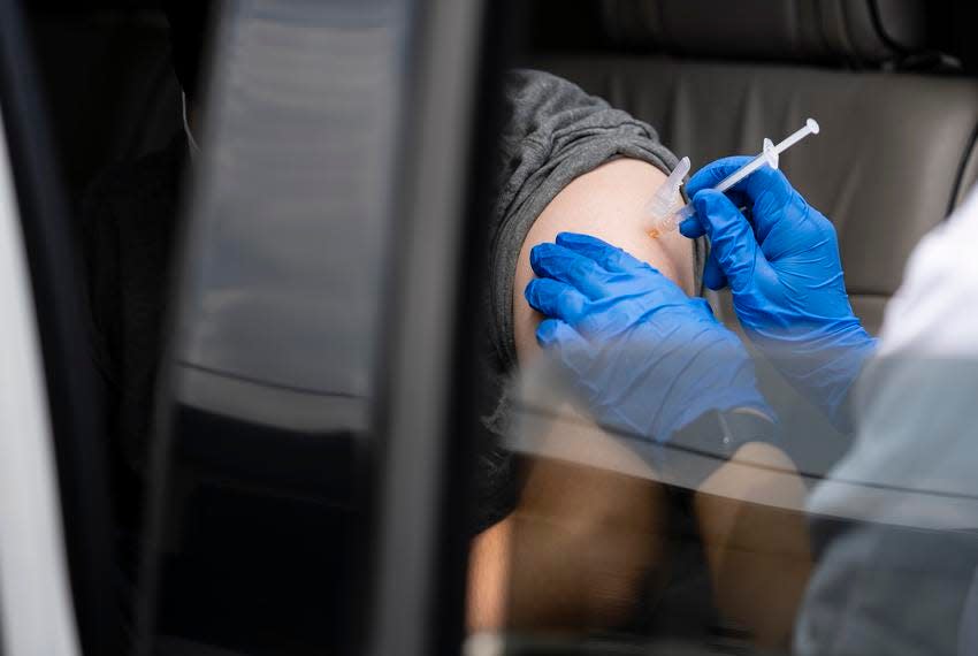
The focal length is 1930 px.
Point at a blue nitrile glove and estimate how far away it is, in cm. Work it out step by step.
Position in the image: (781, 280)
Endpoints: (717, 162), (846, 422)
Apparent size = √((846 − 717)² + (422 − 162)²) = 290 px
Actual size ≈ 16.5 cm
Depth = focal length × actual size / apparent size = 1930 × 16.5 / 290 = 109.8 cm
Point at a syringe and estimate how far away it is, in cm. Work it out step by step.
Position in the image: (726, 183)
Endpoints: (649, 230), (818, 126)
Apparent size = √((818 − 649)² + (230 − 126)²) = 198 px
Actual size ≈ 11.6 cm
Depth = focal length × actual size / apparent size = 1930 × 11.6 / 198 = 113.1 cm
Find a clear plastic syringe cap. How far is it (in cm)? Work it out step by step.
Position in the image: (669, 192)
Endpoints: (652, 221), (688, 158)
Apparent size = √((688 − 652)² + (221 − 158)²) = 73 px
Actual size ≈ 4.2 cm
Depth = focal length × actual size / apparent size = 1930 × 4.2 / 73 = 111.0 cm
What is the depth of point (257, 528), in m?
0.773
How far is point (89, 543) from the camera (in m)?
0.829
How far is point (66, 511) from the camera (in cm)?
82.2
